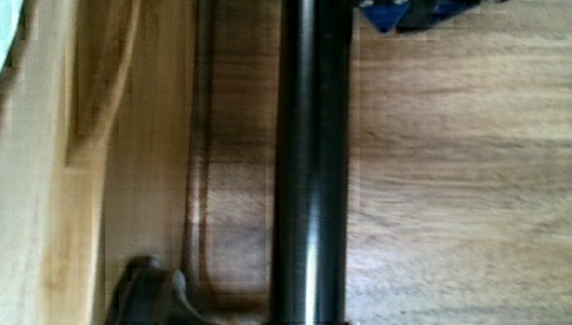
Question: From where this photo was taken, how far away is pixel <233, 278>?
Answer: 20.8cm.

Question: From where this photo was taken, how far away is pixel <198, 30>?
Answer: 22.0cm.

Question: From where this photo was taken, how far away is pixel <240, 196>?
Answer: 21.2cm.

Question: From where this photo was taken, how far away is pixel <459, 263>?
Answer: 20.6cm.

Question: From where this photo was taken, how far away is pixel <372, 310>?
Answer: 20.5cm.

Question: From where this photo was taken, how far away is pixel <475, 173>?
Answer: 21.1cm.

